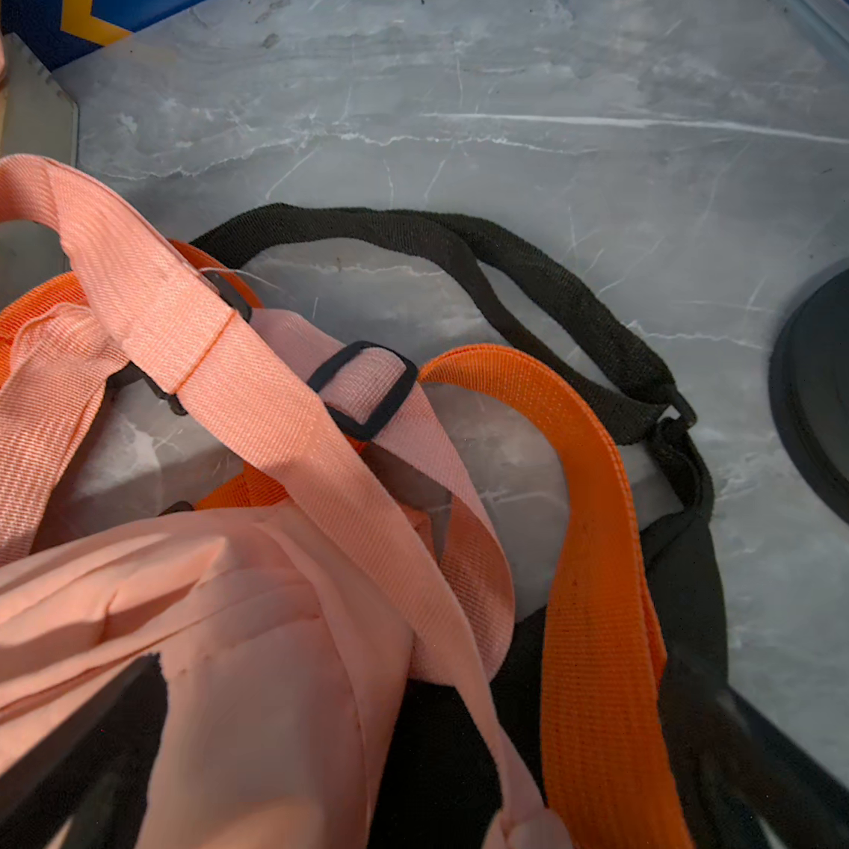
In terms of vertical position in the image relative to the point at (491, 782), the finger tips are further up.
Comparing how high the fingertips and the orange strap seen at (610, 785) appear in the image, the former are higher.
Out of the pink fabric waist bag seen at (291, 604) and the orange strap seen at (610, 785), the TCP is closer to the pink fabric waist bag.
